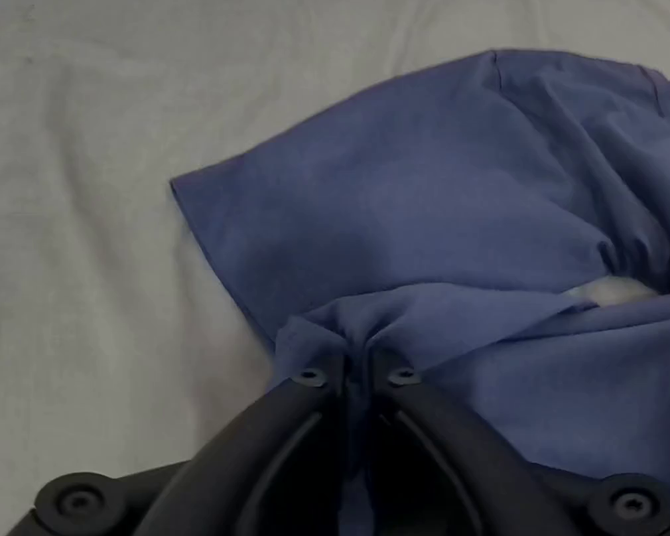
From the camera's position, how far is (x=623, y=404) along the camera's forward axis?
104 millimetres

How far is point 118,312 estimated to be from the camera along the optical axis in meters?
0.139

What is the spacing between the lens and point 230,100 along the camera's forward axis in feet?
0.659

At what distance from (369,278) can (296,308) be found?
2.8cm

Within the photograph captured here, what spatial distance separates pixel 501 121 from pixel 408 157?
0.195 feet

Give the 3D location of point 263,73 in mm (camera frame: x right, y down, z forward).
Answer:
(-47, -121, 214)

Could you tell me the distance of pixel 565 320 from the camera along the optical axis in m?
0.124

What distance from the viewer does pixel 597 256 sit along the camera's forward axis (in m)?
0.137

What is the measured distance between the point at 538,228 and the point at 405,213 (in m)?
0.057

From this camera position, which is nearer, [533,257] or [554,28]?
[533,257]

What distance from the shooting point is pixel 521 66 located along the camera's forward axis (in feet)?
0.644

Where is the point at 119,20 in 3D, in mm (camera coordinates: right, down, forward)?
(-225, -235, 284)

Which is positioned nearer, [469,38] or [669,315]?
[669,315]

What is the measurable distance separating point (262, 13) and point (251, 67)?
9.7 cm

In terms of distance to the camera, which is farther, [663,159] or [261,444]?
[663,159]

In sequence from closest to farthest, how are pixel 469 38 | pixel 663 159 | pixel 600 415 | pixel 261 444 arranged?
pixel 261 444 < pixel 600 415 < pixel 663 159 < pixel 469 38

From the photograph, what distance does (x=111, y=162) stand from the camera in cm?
17.9

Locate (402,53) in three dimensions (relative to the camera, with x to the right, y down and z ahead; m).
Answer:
(0.046, -0.143, 0.223)

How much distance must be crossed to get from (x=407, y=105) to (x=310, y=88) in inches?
2.42

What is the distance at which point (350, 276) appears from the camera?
0.137 metres

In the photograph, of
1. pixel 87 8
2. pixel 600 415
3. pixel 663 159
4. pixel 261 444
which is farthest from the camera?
pixel 87 8

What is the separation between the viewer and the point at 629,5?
0.981 ft

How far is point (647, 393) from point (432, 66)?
21.8 centimetres
